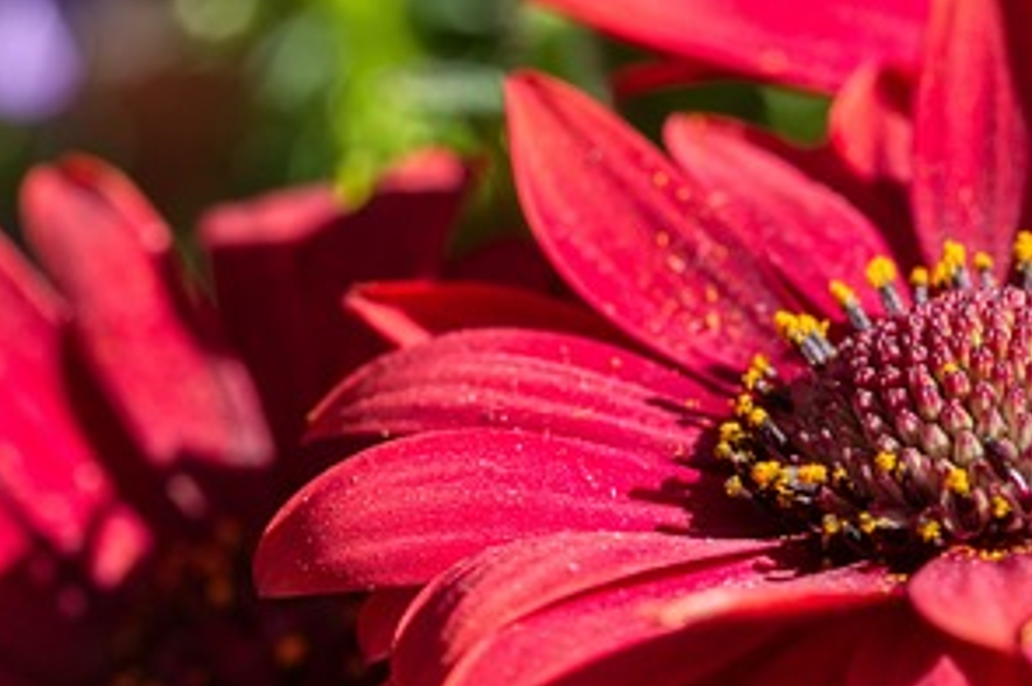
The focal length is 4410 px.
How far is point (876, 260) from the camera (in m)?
0.171
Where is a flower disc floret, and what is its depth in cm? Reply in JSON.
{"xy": [977, 400], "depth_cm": 16.3}
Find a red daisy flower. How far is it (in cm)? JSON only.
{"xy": [995, 439], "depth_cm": 16.1}
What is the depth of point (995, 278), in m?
0.172
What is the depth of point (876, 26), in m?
0.182
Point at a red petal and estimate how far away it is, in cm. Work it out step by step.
Location: (460, 505)
Edge pixels: (260, 544), (690, 470)
Size in pixels = √((690 - 260)² + (544 - 470)²) = 436 px
Real size ≈ 1.5 cm
Distance from the camera = focal length × real size / size in pixels = 4410 × 1.5 / 436 = 15.2 cm
